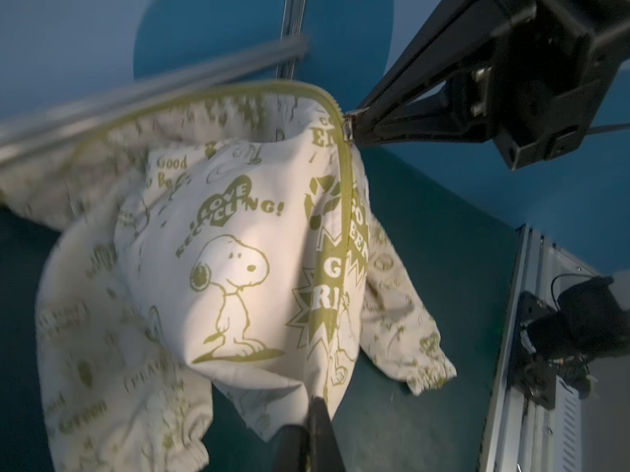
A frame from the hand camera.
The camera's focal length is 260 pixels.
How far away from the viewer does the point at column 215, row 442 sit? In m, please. Roughly 0.267 meters from the viewpoint.
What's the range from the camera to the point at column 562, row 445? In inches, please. About 14.6 inches.
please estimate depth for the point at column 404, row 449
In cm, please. Close to 31.3 centimeters.
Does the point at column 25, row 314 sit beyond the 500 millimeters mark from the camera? no
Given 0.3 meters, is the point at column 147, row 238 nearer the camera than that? yes
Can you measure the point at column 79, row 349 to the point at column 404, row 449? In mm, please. I'd say 382 millimeters.
